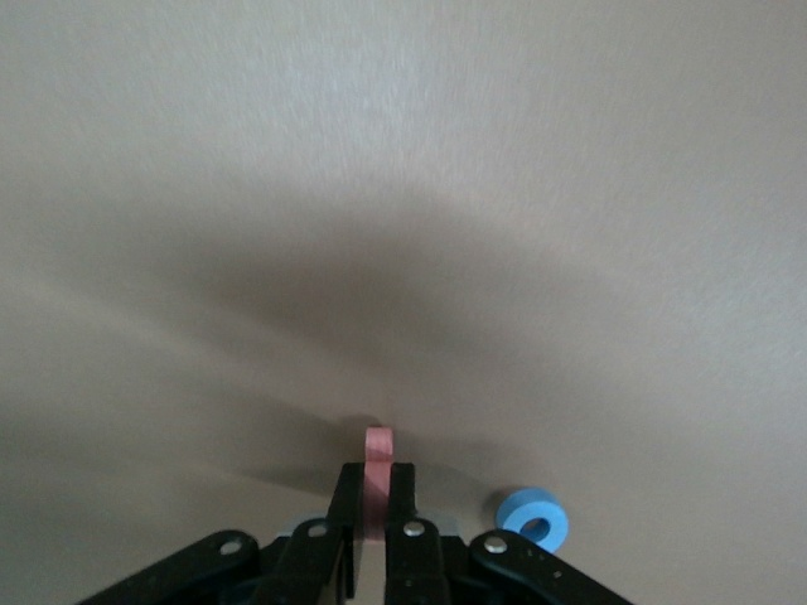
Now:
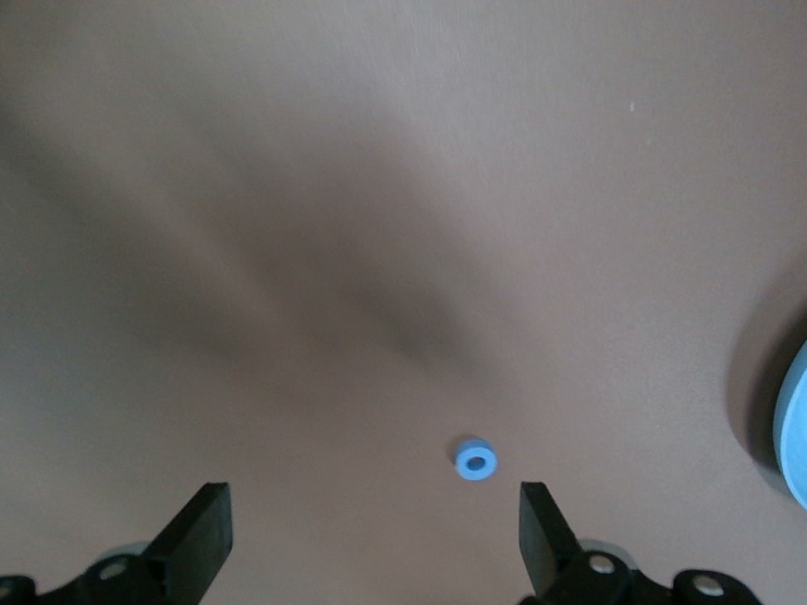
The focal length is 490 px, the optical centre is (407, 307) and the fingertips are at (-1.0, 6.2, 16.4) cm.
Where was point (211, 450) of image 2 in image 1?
out of view
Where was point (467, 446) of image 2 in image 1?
[521, 500]
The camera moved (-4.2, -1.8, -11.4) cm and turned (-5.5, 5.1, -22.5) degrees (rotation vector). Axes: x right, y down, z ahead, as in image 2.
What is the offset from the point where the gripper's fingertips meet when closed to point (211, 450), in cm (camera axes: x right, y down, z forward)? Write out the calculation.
In image 1: out of view, so can't triangulate
Depth ≈ 28.6 cm
Right of the camera = (x - centre x) × depth / focal length = (211 - 407) × 28.6 / 490 = -11.4 cm
Down from the camera = (y - centre y) × depth / focal length = (450 - 307) × 28.6 / 490 = 8.3 cm
From the fingertips = (right, down, depth) - fingertips = (-11.4, 8.3, 28.6) - (-1.0, 6.2, 16.4) = (-10.4, 2.1, 12.2) cm
If I closed now, would that point be between the fingertips? no
